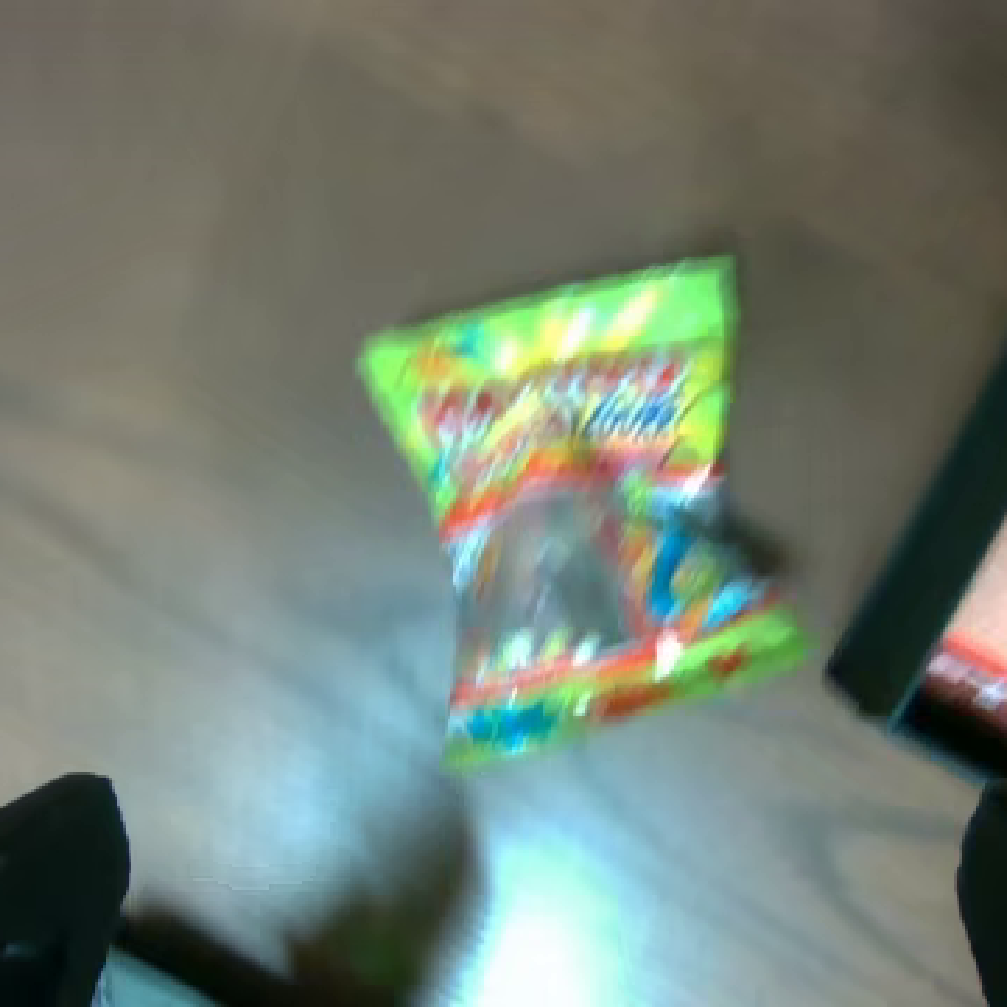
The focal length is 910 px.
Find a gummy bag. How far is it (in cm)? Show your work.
Position in the image: (549, 393)
Edges: (541, 295), (634, 713)
Size in pixels = √((634 − 541)² + (713 − 295)²) = 428 px
Real size ≈ 16.6 cm
Depth = focal length × real size ÷ size in pixels = 910 × 16.6 ÷ 428 = 35.3 cm
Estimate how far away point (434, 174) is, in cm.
38.5
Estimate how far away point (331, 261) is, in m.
0.391
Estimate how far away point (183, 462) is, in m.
0.399
